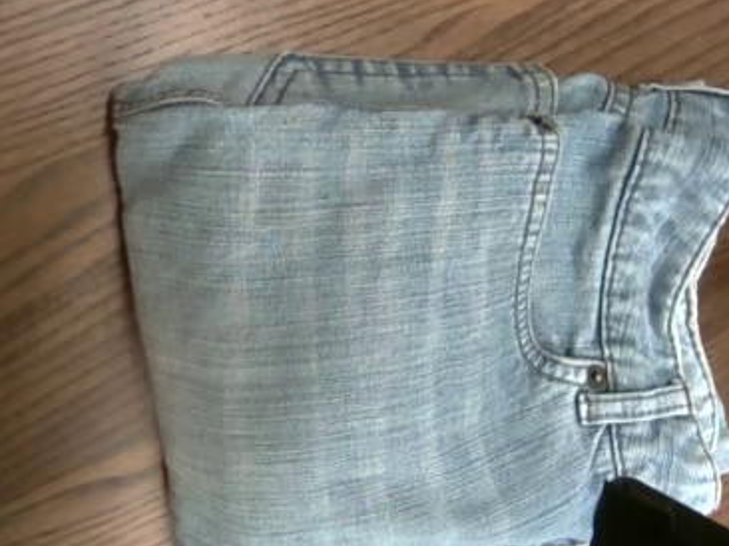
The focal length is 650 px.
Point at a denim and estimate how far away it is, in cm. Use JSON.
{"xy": [421, 228], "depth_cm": 23.3}
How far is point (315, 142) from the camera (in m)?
0.22
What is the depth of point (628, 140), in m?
0.25
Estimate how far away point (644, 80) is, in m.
0.30
